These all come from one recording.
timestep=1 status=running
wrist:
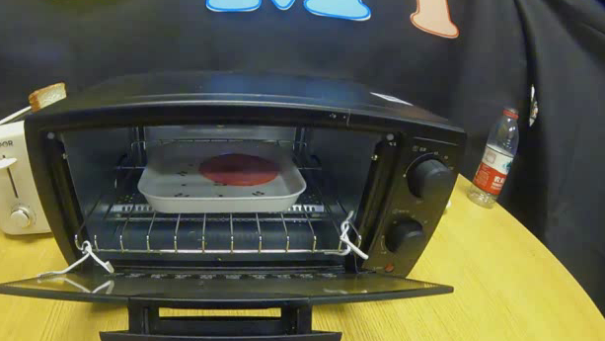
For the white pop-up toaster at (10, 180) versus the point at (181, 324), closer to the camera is the point at (181, 324).
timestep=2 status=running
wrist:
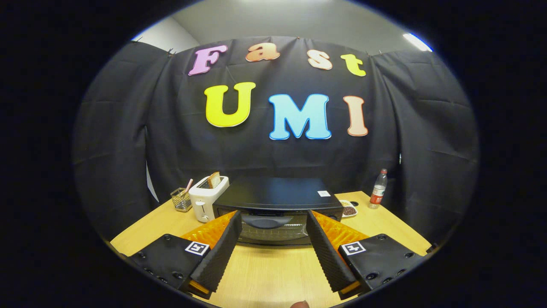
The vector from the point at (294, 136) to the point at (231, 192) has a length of fifty-seven centimetres.
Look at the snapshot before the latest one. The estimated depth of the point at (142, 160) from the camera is thirty-nine centimetres.
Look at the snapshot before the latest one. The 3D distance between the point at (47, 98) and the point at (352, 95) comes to thirty-eight centimetres.
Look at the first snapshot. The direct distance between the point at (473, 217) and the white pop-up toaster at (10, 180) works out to sixty-seven centimetres.
